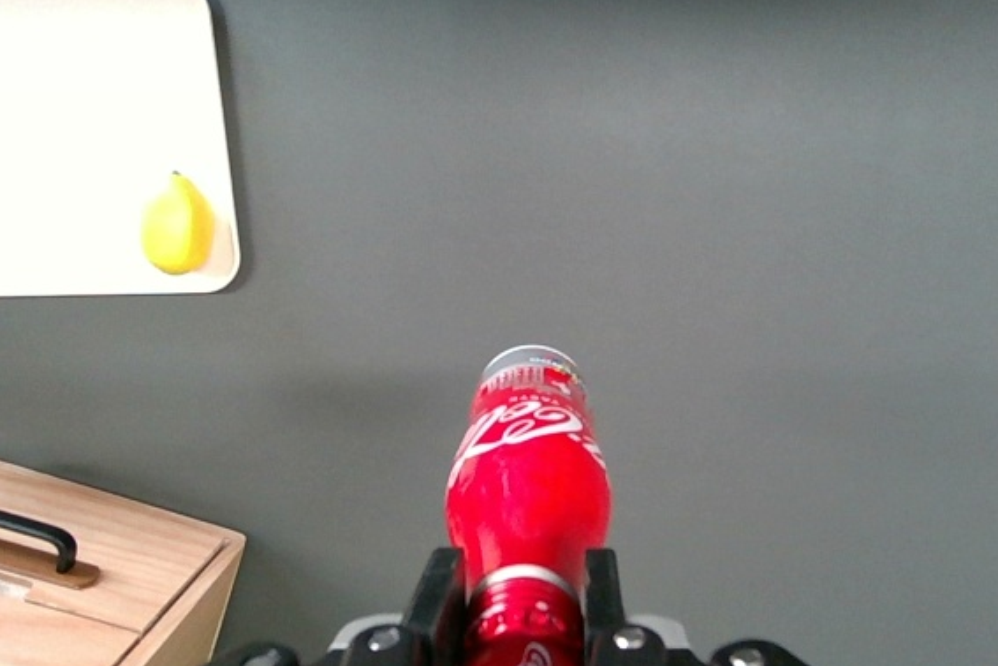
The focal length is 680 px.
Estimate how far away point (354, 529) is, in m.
0.679
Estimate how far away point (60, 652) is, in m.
0.482
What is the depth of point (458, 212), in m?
0.609
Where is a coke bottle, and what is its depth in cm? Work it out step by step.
Pixel: (527, 483)
Endpoints: (451, 538), (604, 538)
Apparent size = 604 - 451 = 153 px
True size ≈ 3.8 cm
Distance from the camera = focal length · true size / apparent size = 680 · 3.8 / 153 = 16.9 cm
